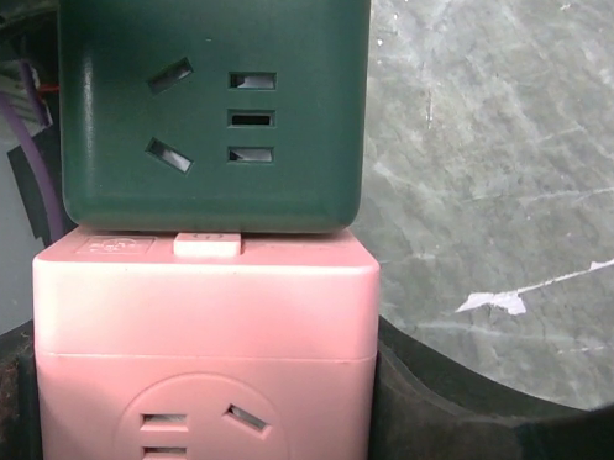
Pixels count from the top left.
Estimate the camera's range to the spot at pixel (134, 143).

9.1 centimeters

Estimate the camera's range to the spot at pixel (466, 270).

29.1 centimeters

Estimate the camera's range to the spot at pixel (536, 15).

28.3 centimeters

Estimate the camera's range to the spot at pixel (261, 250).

9.5 centimeters

